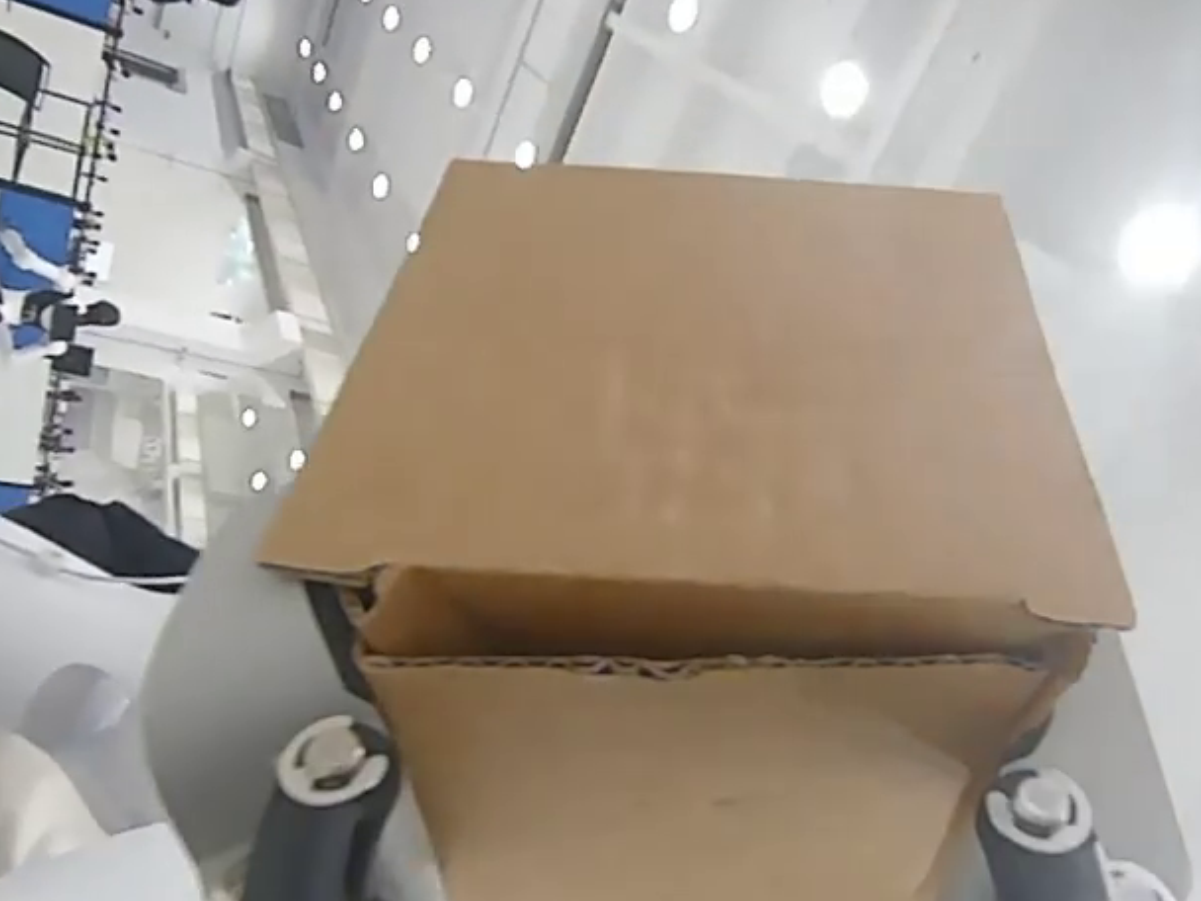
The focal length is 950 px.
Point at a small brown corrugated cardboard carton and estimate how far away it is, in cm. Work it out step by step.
Location: (708, 516)
Edges: (270, 529), (1120, 567)
Size in the image = √((1120 − 270)² + (567 − 529)²) = 851 px
Real size ≈ 8.5 cm
Depth = focal length × real size / size in the image = 950 × 8.5 / 851 = 9.5 cm
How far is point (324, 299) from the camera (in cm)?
895.0
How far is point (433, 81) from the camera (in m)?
8.689
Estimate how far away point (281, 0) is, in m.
7.929
